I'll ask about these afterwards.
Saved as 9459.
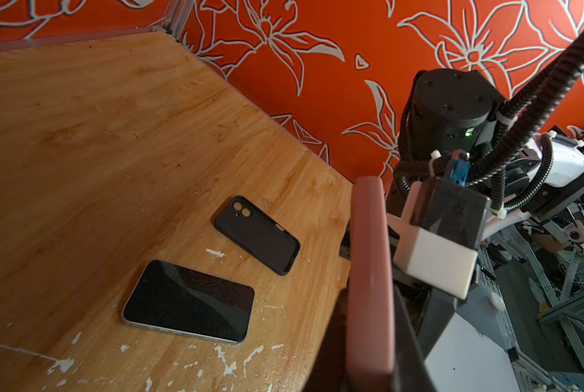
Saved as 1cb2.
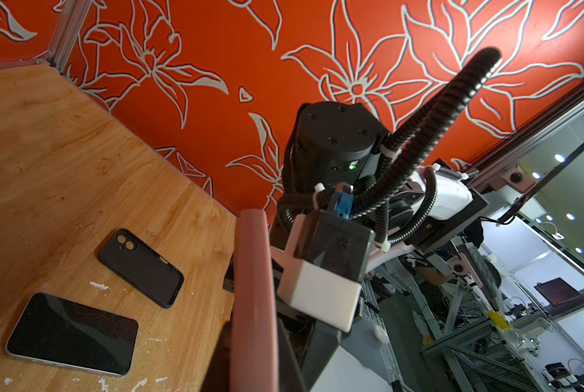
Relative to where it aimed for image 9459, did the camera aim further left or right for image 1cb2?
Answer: Right.
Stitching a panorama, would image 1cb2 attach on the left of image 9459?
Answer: No.
